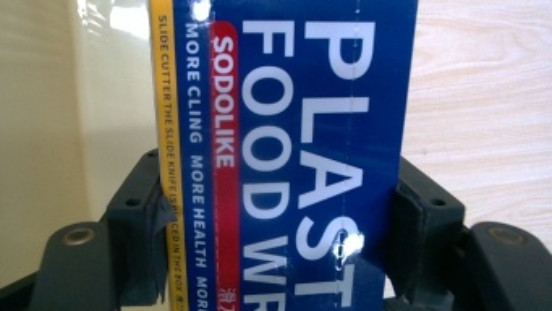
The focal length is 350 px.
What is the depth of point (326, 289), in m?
0.086
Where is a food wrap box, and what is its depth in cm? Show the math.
Location: (284, 29)
Edges: (161, 149), (399, 149)
Size in pixels = 399 - 161 = 238 px
True size: about 5.3 cm
Distance from the camera = focal length * true size / size in pixels = 350 * 5.3 / 238 = 7.8 cm
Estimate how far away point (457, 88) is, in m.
0.325
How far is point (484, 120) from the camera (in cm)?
33.7
